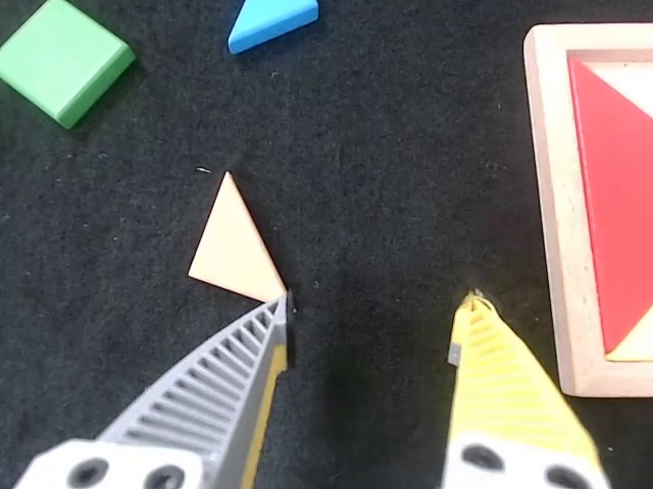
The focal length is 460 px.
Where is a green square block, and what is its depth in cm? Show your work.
Location: (64, 60)
Edge pixels: (22, 25), (102, 95)
Size in the image = √((102 - 22)² + (95 - 25)²) = 106 px
True size ≈ 3.7 cm
Depth = focal length · true size / size in the image = 460 · 3.7 / 106 = 16.1 cm
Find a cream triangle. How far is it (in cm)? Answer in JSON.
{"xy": [236, 250], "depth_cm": 14.1}
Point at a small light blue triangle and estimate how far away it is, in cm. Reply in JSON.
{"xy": [273, 18], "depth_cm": 16.0}
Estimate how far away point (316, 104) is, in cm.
15.9
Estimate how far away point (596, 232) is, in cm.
14.1
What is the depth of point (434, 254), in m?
0.147
